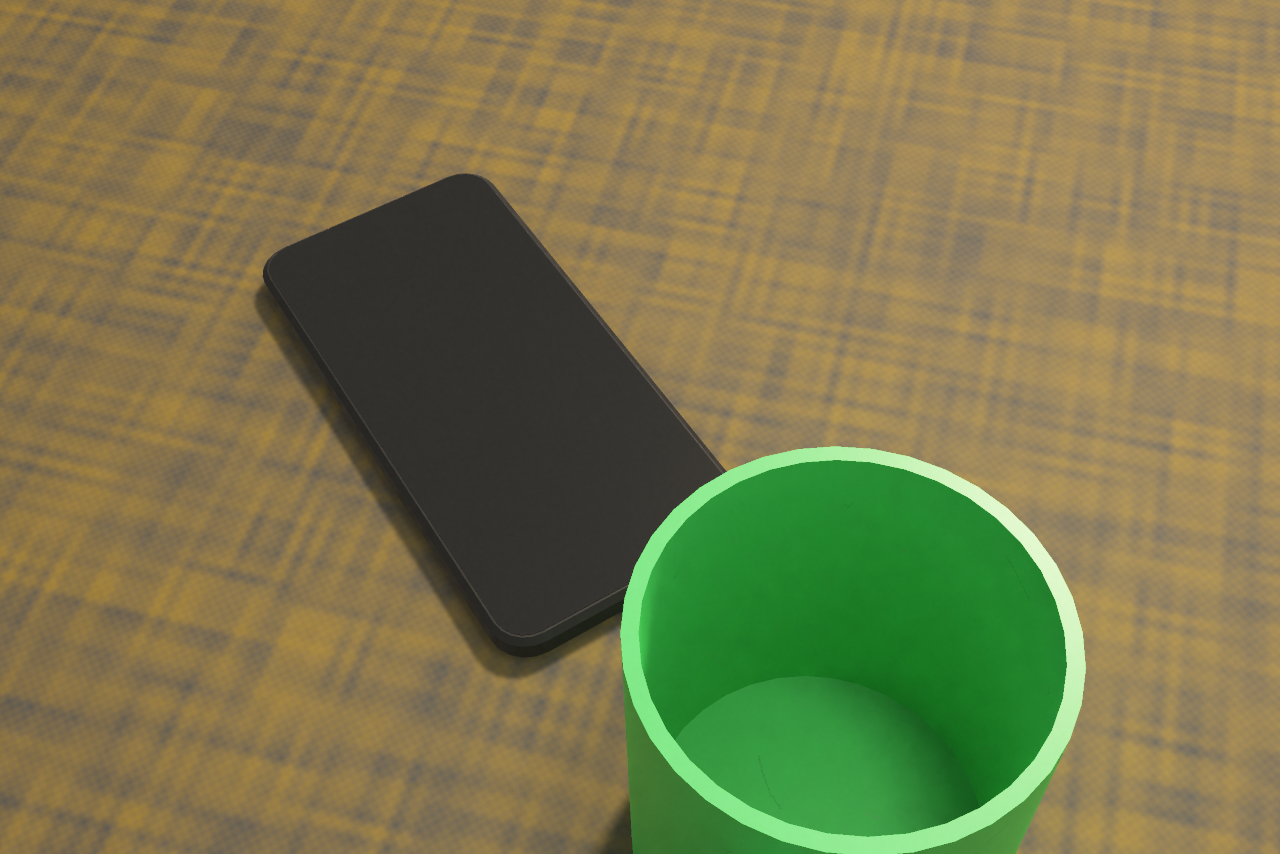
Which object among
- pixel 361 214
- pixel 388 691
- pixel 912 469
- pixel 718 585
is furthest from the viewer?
pixel 361 214

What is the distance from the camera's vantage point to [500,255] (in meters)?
0.413

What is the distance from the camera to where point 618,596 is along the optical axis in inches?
13.79

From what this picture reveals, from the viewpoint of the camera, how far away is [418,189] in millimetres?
429

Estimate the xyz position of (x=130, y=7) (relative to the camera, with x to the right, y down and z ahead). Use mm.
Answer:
(-163, -134, 492)

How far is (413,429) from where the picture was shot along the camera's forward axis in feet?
1.242

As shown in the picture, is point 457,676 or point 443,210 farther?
point 443,210

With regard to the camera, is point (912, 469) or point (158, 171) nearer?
point (912, 469)

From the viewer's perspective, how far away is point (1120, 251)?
421 millimetres

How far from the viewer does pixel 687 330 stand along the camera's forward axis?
407mm

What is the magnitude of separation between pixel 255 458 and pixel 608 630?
102 mm

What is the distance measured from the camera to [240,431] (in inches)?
15.34

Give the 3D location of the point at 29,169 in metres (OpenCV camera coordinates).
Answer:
(-0.178, -0.075, 0.448)

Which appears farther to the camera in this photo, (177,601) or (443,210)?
(443,210)

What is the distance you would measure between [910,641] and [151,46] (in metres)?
0.311

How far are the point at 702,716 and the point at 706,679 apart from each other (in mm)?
14

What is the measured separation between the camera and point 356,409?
0.383m

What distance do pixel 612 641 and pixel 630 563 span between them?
18 mm

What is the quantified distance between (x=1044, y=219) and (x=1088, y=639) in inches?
5.24

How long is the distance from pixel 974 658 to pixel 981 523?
0.040 metres

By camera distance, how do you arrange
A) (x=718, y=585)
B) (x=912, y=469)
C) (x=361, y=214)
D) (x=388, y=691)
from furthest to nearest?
(x=361, y=214) > (x=388, y=691) > (x=718, y=585) > (x=912, y=469)

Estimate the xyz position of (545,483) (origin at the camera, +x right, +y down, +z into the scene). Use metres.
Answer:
(-0.023, 0.014, 0.368)

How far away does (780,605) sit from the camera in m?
0.315
